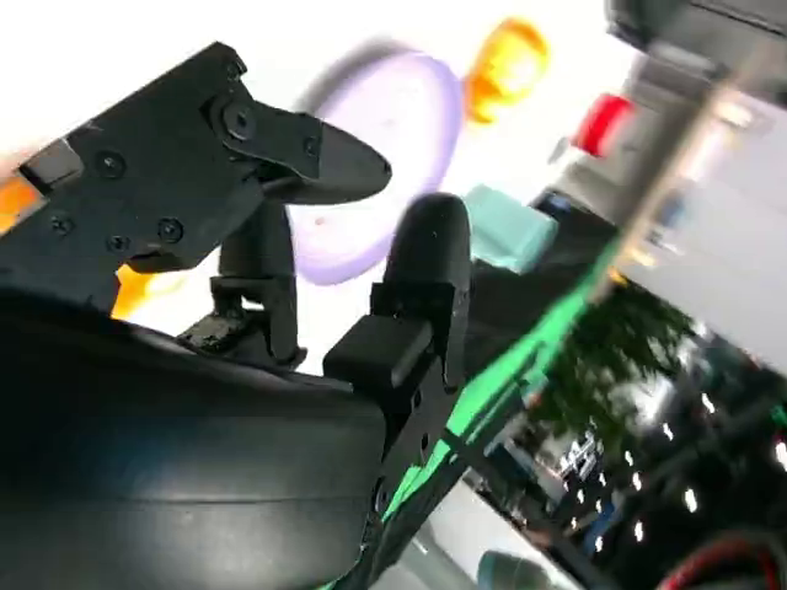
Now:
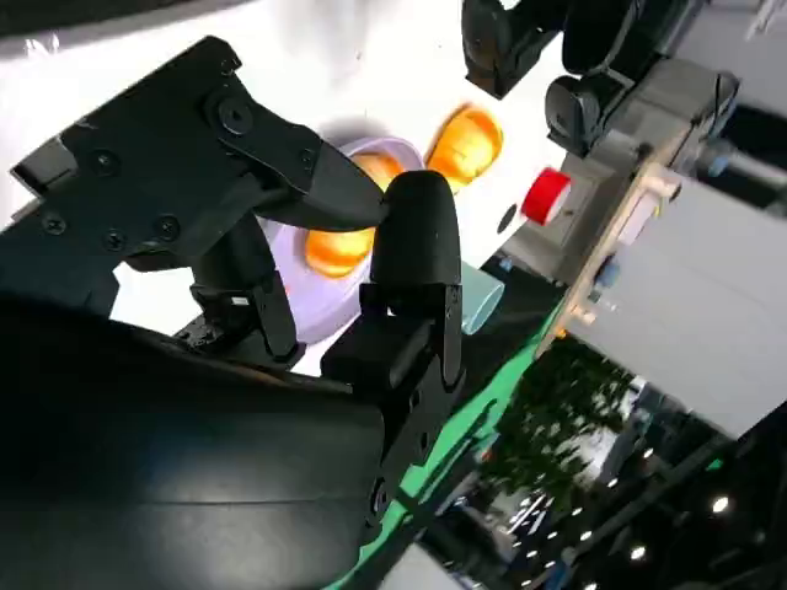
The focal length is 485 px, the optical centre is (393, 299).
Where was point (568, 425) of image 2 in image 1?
[621, 371]
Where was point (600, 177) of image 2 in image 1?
[666, 105]
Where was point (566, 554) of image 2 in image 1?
[615, 496]
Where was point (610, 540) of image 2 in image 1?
[661, 484]
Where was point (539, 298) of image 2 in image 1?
[593, 238]
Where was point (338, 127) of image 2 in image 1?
[364, 42]
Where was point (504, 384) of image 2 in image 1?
[553, 327]
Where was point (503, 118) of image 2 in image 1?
[553, 33]
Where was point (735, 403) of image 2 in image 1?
out of view
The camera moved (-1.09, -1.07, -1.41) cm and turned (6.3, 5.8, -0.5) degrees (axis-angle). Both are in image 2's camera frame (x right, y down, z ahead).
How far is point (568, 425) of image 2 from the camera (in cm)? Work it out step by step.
In image 1: (621, 371)
Lens distortion: small
With the camera's turn undone = (621, 371) rotated by (-6.3, -5.8, 0.5) degrees = (567, 424)
Parallax in x = 567 - 568 = -1 px, too small to triangulate
Depth ≈ 423.1 cm
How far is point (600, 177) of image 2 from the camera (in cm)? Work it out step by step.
In image 1: (666, 105)
Lens distortion: small
With the camera's turn undone = (666, 105) rotated by (-6.3, -5.8, 0.5) degrees = (598, 174)
Parallax in y = 174 - 177 = -3 px, too small to triangulate
Depth ≈ 238.2 cm
